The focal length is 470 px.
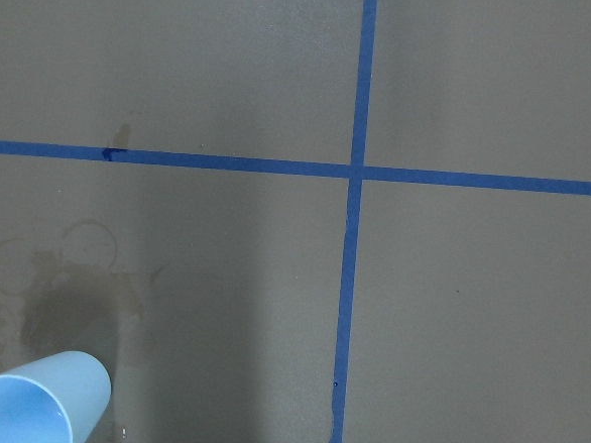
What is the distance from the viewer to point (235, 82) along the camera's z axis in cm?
34.9

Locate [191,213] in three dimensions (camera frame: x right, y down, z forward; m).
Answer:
(-0.080, -0.006, 0.354)

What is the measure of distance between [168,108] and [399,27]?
0.602 ft

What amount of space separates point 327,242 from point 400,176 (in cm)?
7.5

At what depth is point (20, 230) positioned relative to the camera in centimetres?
35.7

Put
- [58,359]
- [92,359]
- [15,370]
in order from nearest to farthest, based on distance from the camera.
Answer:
[15,370]
[58,359]
[92,359]

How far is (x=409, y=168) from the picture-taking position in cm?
35.0

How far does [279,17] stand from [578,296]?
0.307 metres

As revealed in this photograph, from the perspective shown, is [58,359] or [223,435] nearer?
[58,359]

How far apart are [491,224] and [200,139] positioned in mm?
229

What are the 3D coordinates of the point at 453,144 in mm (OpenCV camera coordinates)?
(118, -57, 349)

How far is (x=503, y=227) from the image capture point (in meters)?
0.351

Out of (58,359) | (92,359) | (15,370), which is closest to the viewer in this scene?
(15,370)

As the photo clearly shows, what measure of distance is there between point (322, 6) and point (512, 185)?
19.5 cm

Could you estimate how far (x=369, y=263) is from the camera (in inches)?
13.92

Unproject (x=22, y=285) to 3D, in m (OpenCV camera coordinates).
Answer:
(-0.212, 0.049, 0.359)

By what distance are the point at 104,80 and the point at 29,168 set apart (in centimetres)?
8.9

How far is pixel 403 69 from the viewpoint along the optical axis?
0.347 m

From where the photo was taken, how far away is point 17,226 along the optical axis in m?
0.357

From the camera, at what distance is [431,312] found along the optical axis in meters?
0.354

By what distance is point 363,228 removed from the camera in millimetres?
353

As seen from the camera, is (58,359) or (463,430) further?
(463,430)

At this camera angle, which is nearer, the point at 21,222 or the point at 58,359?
the point at 58,359
